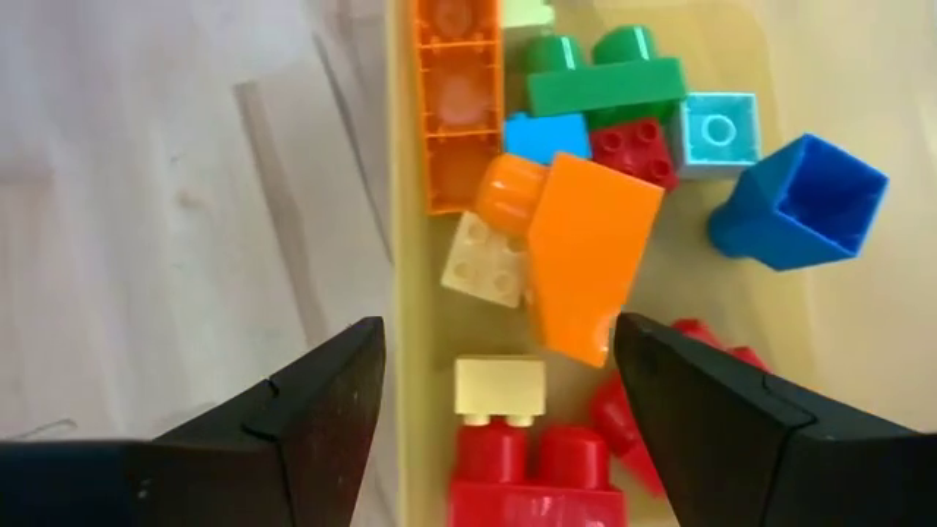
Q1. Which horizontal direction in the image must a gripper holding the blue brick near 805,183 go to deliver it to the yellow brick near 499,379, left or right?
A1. left

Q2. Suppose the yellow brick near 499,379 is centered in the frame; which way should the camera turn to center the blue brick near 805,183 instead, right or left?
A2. right

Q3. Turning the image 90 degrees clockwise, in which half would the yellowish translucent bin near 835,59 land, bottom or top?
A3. bottom

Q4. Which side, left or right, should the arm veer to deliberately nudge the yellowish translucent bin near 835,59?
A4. right

